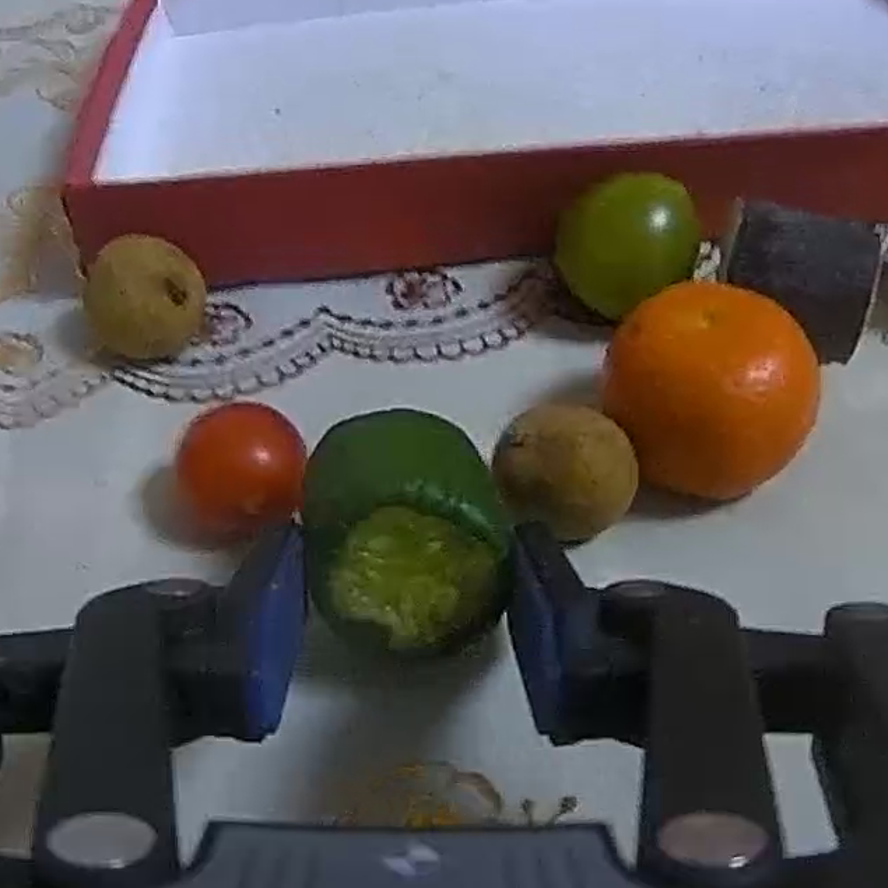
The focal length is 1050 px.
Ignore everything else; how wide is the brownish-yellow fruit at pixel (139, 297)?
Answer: 30 millimeters
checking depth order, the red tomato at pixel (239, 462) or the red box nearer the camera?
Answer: the red tomato
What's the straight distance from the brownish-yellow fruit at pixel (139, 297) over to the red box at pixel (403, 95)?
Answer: 145 millimeters
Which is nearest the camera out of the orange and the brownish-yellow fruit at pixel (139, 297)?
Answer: the orange
